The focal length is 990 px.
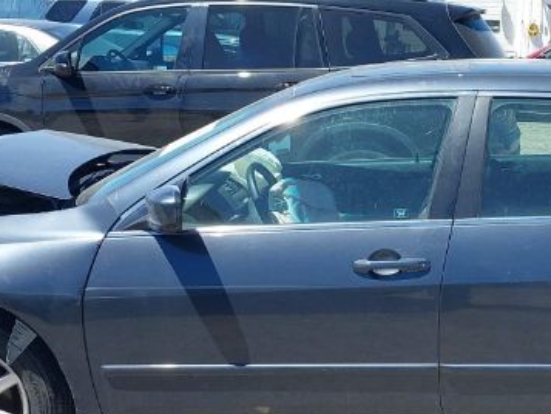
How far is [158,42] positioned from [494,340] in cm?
511

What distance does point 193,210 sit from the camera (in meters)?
4.00

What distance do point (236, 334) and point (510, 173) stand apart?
123cm

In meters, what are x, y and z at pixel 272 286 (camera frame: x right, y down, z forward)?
(-0.01, 0.30, 3.81)

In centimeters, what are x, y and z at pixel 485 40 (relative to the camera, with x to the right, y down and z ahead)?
(162, -129, 759)

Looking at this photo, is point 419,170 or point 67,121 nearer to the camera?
point 419,170

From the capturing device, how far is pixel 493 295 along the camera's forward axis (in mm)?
3636

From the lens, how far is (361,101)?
3977 mm

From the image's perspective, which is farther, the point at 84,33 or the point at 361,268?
the point at 84,33

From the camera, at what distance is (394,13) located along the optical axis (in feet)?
24.7

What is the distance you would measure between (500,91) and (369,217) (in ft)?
2.37

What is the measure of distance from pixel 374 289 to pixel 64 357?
4.15ft

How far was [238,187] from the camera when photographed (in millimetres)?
4049

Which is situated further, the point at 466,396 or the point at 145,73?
the point at 145,73

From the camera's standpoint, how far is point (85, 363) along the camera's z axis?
4017 mm

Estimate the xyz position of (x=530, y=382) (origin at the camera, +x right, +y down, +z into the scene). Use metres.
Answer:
(0.97, 0.67, 3.67)

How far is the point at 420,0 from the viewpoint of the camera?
765cm

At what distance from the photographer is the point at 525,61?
427cm

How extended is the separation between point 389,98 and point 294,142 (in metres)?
0.43

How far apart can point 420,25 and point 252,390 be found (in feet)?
14.0

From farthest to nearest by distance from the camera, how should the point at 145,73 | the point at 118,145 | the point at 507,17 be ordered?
the point at 507,17
the point at 145,73
the point at 118,145

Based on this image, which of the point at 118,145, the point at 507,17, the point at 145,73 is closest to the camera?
the point at 118,145

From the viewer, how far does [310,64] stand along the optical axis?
7.68 m
